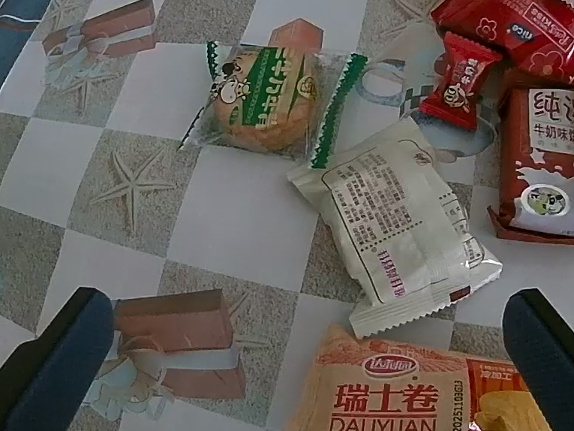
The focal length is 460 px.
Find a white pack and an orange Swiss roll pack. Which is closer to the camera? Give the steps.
White pack: pixel (398, 222), depth ≈ 17.7 cm
Orange Swiss roll pack: pixel (421, 417), depth ≈ 12.7 cm
Comparison: 12.7 < 17.7
Answer: orange Swiss roll pack
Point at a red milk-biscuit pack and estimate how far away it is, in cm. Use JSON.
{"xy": [545, 161], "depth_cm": 16.9}
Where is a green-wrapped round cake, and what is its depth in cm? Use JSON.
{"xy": [266, 98], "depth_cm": 20.8}
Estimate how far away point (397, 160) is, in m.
0.191
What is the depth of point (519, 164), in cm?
17.1
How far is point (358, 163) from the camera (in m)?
0.198
